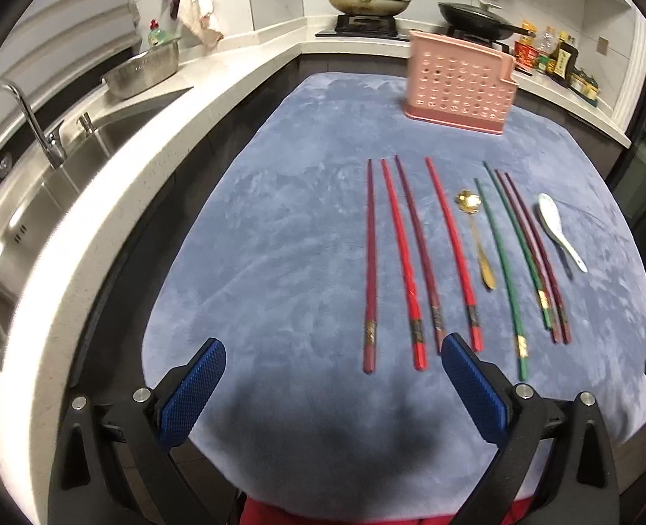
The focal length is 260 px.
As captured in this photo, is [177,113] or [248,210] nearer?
[248,210]

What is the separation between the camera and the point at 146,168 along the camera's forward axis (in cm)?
24.0

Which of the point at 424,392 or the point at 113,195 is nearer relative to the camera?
the point at 424,392

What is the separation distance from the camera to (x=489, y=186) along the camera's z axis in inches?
10.80

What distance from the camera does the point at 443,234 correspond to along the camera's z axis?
24.1 cm

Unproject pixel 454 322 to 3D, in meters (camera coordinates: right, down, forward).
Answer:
(0.108, 0.049, 0.194)

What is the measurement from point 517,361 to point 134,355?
1.336ft

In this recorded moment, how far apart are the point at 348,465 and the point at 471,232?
0.24 metres

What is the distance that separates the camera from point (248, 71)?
40.7 centimetres

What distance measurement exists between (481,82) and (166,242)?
0.51 meters

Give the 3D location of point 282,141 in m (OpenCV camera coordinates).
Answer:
(-0.058, -0.172, 0.344)

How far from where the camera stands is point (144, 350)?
201 mm

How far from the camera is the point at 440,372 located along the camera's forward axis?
6.87 inches

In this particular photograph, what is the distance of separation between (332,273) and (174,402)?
175 mm

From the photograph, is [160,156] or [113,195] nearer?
[113,195]

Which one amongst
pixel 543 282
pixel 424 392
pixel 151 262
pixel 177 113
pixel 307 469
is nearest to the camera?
pixel 307 469

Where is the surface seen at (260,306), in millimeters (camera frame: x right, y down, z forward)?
(-52, 37, 216)

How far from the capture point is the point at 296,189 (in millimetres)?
286

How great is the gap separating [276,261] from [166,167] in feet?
0.65

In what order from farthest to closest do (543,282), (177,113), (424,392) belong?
1. (177,113)
2. (543,282)
3. (424,392)

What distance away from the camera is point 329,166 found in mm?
304

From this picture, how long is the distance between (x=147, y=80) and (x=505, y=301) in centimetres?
87.7

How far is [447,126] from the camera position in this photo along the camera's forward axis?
35.5 centimetres
